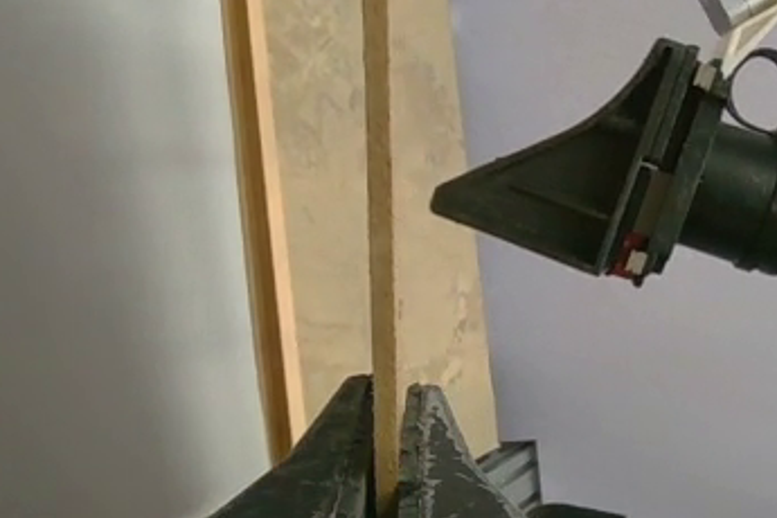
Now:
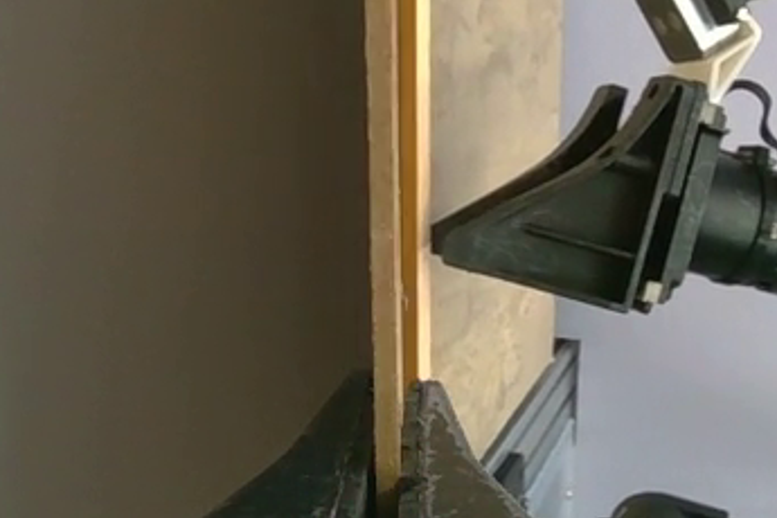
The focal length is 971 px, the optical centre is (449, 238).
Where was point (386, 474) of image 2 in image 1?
on the gripper
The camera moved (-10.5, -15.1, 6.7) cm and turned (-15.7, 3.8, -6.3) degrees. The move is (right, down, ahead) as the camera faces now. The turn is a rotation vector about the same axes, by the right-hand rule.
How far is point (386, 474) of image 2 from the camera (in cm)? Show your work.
Same point in image 1: it moves with the camera, so can't triangulate
Depth ≈ 10.6 cm
